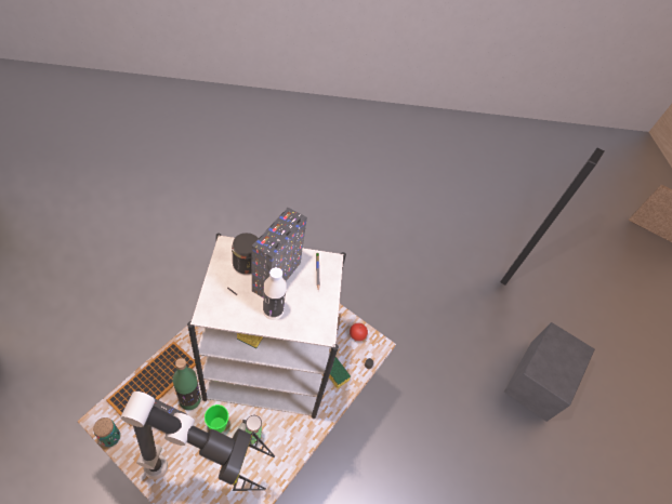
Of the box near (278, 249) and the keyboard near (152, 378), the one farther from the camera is the keyboard.
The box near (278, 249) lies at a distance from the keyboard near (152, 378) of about 84 cm.
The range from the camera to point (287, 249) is 123 cm.
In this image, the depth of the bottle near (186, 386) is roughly 148 cm.
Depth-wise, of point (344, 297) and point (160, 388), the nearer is point (160, 388).
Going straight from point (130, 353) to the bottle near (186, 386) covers 109 cm.
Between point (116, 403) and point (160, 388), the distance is 15 cm.
